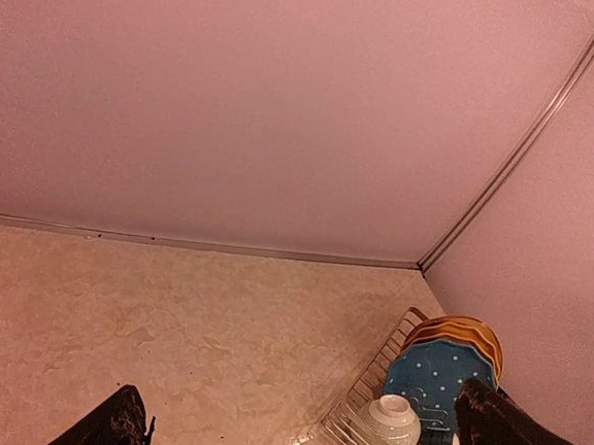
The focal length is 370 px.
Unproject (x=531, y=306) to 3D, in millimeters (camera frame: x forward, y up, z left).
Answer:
(776, -211, -595)

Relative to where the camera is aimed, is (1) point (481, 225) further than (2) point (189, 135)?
Yes

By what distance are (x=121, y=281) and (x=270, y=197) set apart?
32.1cm

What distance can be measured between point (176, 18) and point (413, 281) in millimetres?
845

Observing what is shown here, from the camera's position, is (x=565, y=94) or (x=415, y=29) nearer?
(x=415, y=29)

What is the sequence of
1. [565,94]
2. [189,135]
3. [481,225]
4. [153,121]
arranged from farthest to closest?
[481,225] > [565,94] > [189,135] > [153,121]

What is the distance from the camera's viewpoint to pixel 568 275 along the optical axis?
2.310 feet

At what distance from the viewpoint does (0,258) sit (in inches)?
17.44

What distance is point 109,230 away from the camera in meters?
0.624

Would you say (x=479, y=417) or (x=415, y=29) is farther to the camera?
(x=415, y=29)

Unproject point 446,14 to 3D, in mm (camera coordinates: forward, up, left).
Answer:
(527, 361, -259)

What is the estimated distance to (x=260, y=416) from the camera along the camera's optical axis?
1.585ft

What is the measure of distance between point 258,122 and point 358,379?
18.85 inches

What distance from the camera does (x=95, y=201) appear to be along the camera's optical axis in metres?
0.574

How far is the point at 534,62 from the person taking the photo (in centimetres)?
65.7

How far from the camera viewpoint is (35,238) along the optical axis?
0.506 meters

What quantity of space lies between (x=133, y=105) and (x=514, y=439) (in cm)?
56.1

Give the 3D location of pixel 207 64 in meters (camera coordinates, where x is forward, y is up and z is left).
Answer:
(0.482, 0.228, 0.128)

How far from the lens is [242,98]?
0.540 meters

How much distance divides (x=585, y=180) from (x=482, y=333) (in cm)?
50.6

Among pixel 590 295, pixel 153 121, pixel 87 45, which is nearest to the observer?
pixel 87 45

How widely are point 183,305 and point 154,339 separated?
86mm

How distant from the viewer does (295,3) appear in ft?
1.496
